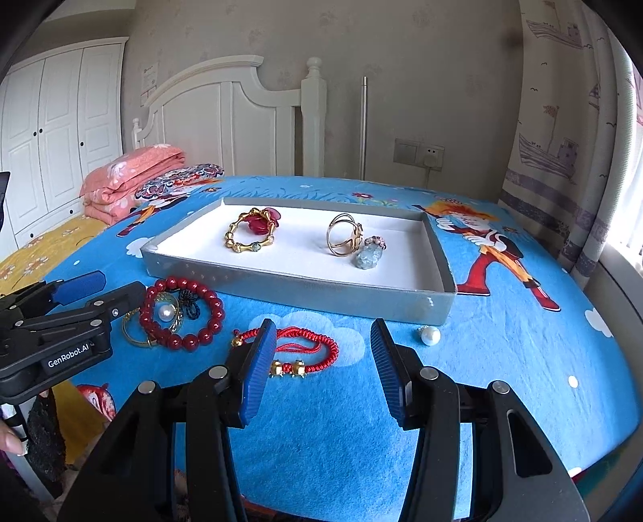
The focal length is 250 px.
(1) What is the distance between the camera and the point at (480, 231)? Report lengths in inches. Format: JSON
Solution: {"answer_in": 13.3}
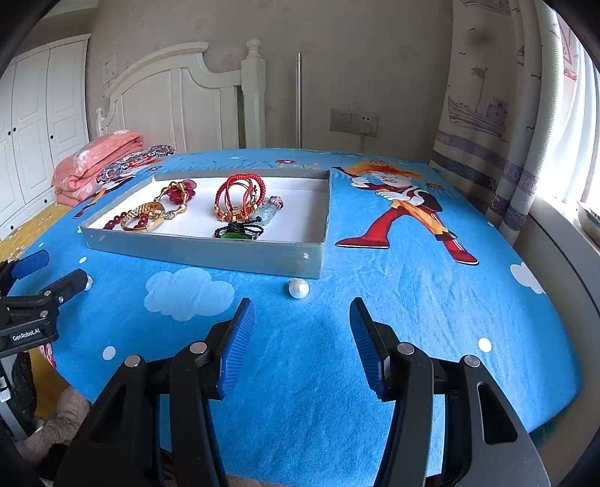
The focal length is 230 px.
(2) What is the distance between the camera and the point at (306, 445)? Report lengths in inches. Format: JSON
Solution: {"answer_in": 3.1}
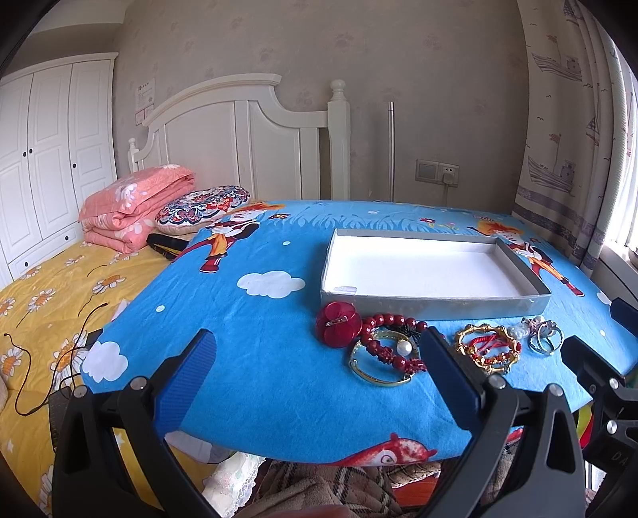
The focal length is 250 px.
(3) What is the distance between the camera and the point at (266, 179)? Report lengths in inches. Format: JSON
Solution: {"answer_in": 40.6}
